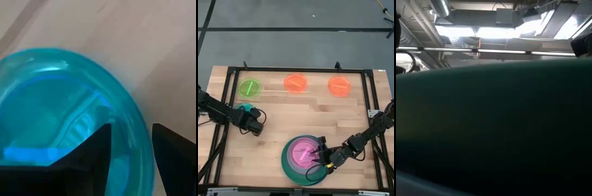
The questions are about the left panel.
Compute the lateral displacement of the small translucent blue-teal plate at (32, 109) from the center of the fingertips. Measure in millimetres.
left: 76 millimetres
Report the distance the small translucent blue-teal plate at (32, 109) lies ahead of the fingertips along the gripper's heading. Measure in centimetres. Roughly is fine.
3 centimetres
